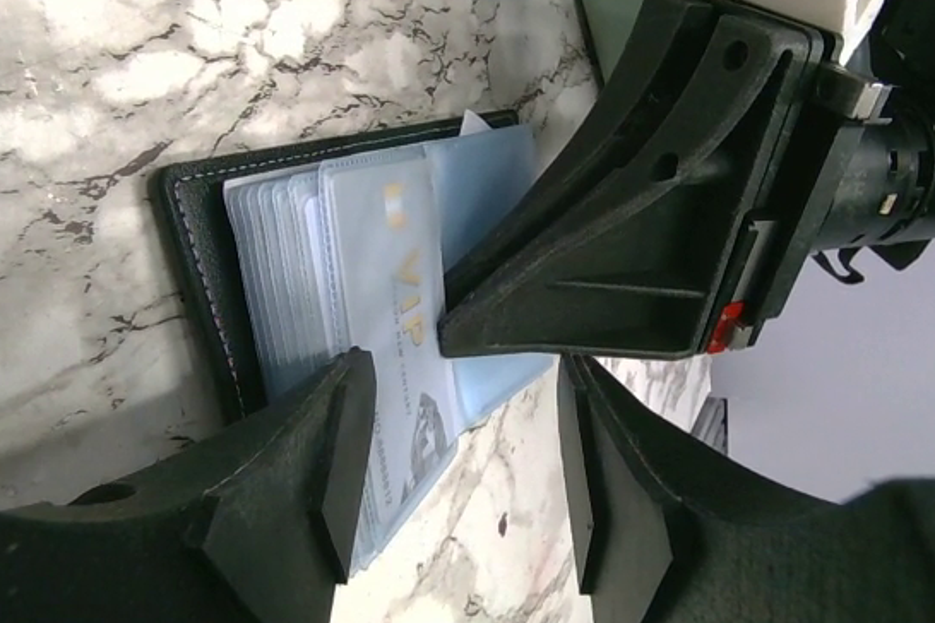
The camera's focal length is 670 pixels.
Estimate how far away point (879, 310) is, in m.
0.635
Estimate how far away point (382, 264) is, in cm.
16.4
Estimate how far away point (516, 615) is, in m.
0.288
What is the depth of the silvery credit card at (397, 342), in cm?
17.9
